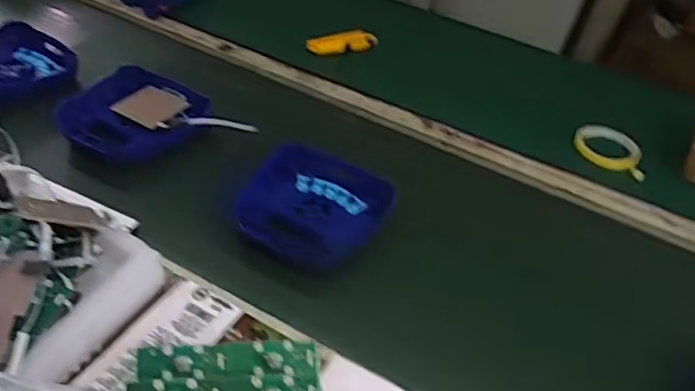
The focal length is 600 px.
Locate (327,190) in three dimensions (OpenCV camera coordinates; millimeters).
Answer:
(-27, -5, 766)

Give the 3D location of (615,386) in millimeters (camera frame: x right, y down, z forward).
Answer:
(312, 225, 725)

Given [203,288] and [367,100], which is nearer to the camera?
[203,288]

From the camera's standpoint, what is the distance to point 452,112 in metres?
0.916

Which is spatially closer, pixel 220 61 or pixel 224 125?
pixel 224 125

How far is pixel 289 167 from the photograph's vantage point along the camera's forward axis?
0.771m

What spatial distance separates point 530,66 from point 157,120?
52.9 cm

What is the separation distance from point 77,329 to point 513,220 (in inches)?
22.05

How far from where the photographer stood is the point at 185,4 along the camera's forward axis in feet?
3.505

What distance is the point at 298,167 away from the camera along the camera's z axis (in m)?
0.777

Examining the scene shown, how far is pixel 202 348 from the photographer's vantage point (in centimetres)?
48.4

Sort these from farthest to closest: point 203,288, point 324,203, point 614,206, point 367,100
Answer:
point 367,100, point 614,206, point 324,203, point 203,288

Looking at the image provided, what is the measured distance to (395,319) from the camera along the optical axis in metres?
0.857

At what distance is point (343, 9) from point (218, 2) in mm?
223

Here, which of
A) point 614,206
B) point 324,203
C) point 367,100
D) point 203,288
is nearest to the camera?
point 203,288

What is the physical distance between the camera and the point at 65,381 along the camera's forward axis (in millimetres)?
506

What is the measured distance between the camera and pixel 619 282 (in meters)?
0.749

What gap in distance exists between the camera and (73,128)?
0.754 metres

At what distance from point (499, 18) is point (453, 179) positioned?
1.346 m

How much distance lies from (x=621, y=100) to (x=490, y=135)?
0.189 m

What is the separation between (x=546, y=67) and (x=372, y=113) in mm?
250

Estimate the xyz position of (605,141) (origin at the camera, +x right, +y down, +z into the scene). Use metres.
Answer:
(0.365, -0.075, 0.906)

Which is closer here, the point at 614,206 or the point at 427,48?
the point at 614,206
